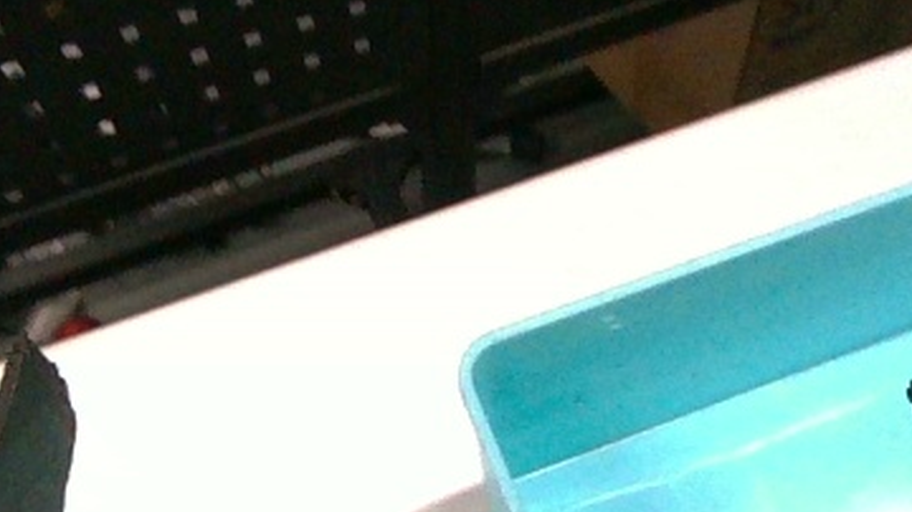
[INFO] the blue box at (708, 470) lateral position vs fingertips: Right: 100 mm.
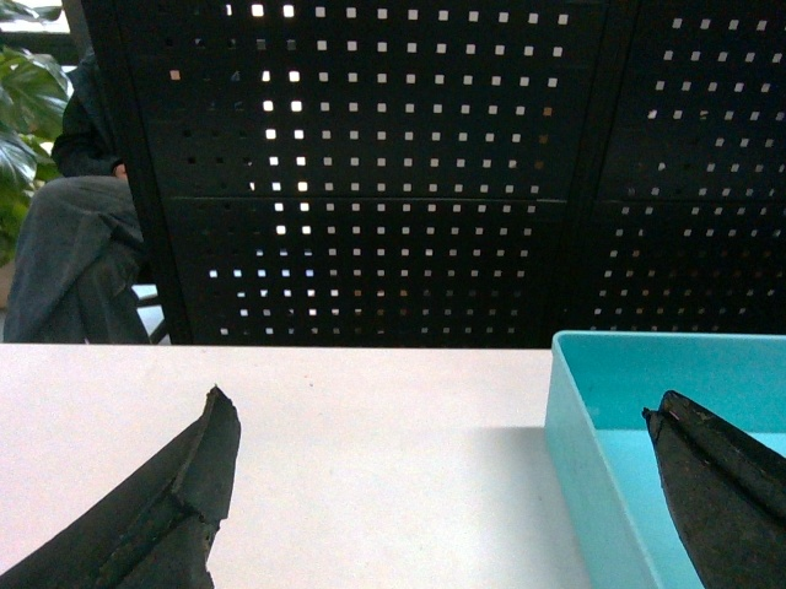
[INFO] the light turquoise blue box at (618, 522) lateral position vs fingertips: Right: 104 mm.
